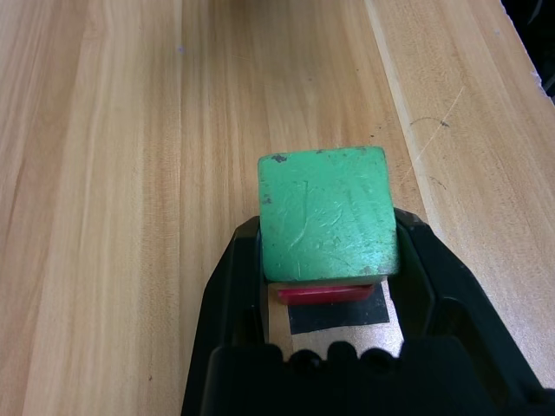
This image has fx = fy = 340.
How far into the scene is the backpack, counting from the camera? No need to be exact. not in the image
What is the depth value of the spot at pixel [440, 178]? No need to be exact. around 19 centimetres
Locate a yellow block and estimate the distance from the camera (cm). no yellow block in view
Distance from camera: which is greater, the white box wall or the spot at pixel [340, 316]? no white box wall visible
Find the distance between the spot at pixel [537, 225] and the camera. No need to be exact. around 18 centimetres
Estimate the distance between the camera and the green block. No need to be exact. around 10 centimetres
